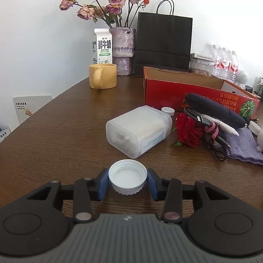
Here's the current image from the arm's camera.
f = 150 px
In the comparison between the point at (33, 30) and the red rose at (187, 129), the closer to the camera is the red rose at (187, 129).
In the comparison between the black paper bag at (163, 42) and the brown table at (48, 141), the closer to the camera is the brown table.
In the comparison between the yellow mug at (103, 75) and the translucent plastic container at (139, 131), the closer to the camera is the translucent plastic container.
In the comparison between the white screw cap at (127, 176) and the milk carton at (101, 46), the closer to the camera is the white screw cap.
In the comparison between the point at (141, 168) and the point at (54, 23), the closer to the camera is the point at (141, 168).
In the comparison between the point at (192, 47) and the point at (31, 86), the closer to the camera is the point at (192, 47).
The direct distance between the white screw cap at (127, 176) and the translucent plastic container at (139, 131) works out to 2.6 in.
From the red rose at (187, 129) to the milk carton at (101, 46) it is 21.3 in.
